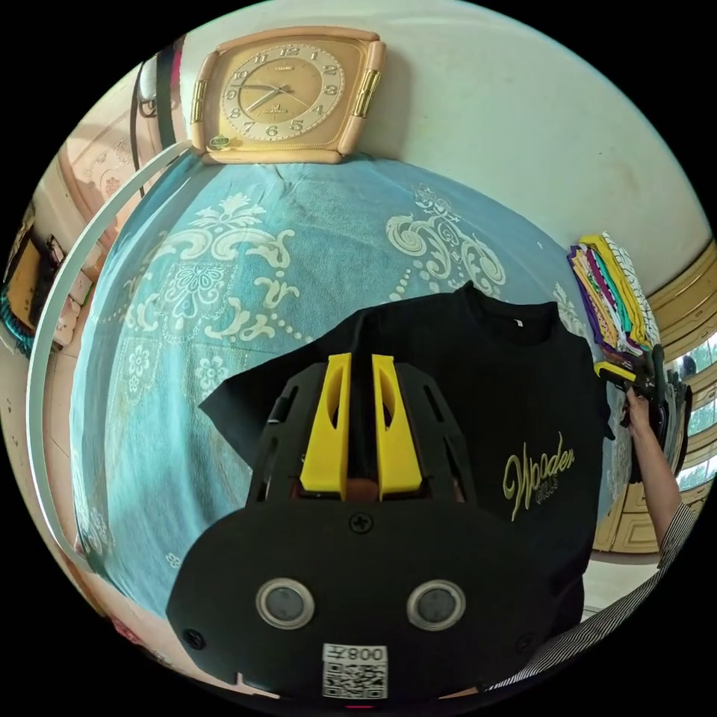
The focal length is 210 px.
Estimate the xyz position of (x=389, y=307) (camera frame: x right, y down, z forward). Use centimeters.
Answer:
(3.9, -8.2, 29.1)

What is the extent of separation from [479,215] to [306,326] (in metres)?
0.601

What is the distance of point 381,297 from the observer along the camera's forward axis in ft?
1.030

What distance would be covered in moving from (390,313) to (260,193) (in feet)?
1.288

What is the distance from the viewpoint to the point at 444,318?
12.35 inches

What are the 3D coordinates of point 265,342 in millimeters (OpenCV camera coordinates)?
(-126, -30, 257)

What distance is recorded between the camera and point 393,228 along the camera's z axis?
0.367 meters

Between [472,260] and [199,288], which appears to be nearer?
[199,288]

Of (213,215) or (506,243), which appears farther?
(506,243)

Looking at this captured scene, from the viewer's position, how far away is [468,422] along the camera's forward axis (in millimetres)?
278

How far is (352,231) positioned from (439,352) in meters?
0.267

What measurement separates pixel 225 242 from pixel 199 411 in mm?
282

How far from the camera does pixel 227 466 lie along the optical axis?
0.205 metres

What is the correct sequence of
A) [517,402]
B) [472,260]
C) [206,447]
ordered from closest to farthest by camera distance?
[206,447] → [517,402] → [472,260]

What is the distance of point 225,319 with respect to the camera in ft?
0.828

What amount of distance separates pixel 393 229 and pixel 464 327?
0.237 meters

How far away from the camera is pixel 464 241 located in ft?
1.337

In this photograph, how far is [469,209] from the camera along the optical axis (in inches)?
18.17

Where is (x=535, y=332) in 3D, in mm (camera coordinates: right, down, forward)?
(384, -72, 370)

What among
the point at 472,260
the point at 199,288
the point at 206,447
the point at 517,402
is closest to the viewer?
the point at 206,447

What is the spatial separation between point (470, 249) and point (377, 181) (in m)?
0.285

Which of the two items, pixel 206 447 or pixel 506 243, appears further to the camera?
pixel 506 243

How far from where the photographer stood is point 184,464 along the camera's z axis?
0.187 meters
